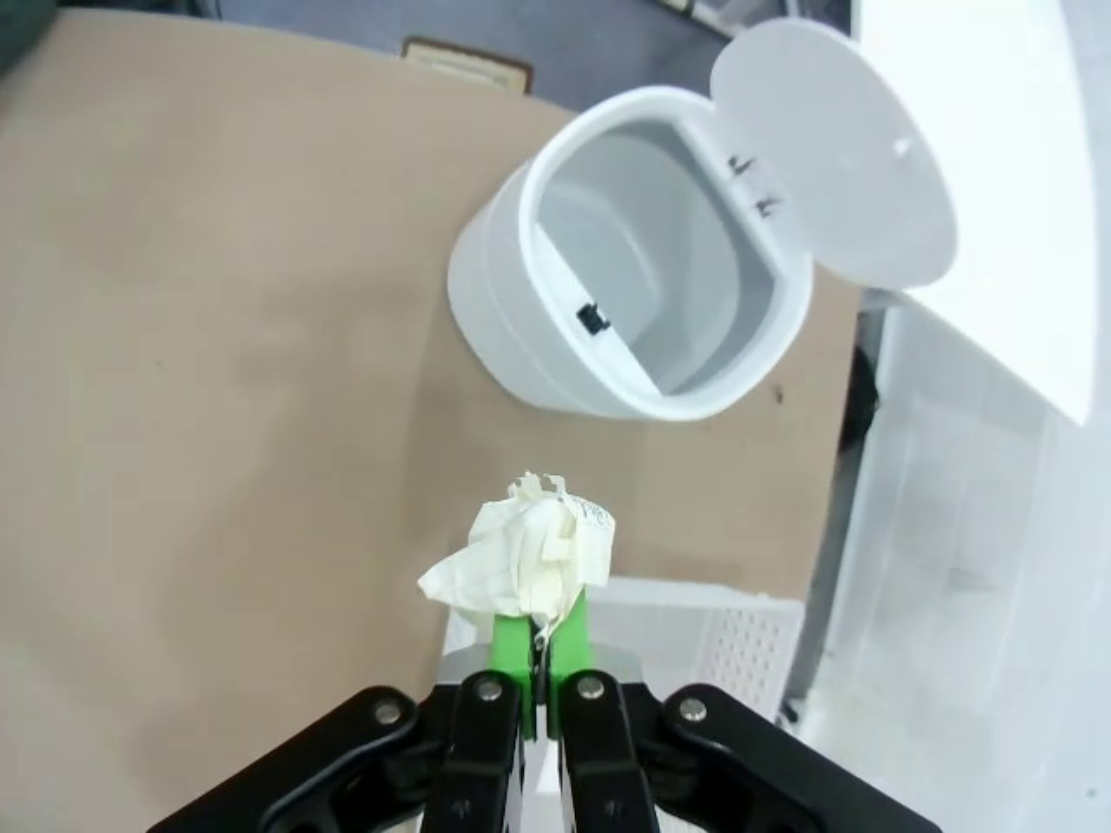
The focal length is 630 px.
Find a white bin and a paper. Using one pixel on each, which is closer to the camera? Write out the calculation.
White bin: at (631, 278), depth ~ 38.5 cm
Paper: at (542, 542), depth ~ 11.9 cm
Comparison: 11.9 < 38.5
Answer: paper
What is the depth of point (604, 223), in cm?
37.4
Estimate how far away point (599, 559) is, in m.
0.126
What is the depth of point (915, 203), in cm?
17.9
